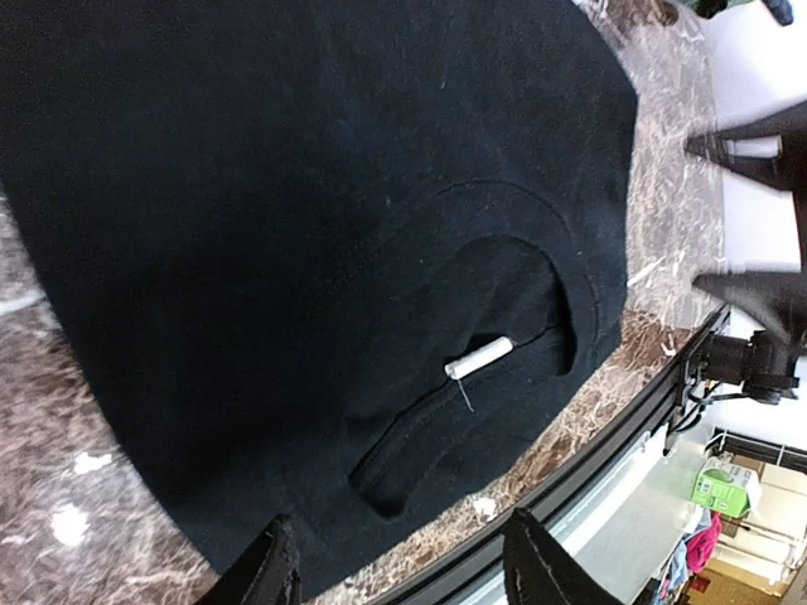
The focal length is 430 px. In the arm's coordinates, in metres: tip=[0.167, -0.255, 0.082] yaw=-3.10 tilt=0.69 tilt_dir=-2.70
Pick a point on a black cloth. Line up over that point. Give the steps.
Black cloth: pixel (284, 207)
Where the gripper would land: (289, 435)
Offset right in the image ≈ 0.006 m
Offset up in the image ≈ 0.079 m
Image right, in the arm's axes = (cos(yaw), sin(yaw)) = (cos(-3.10), sin(-3.10)) = (-0.999, -0.042)
Image up, in the arm's axes = (-sin(yaw), cos(yaw)) = (0.042, -0.999)
Move = offset right × image right + offset up × image up = 0.006 × (-0.999, -0.042) + 0.079 × (0.042, -0.999) = (-0.003, -0.079) m
Target = tip + move = (0.167, -0.255) + (-0.003, -0.079) = (0.164, -0.334) m
Distance to move = √((-0.003)² + (-0.079)²) = 0.079 m
Lined up to begin with (within 0.02 m)? 0.079 ≥ 0.02, so no
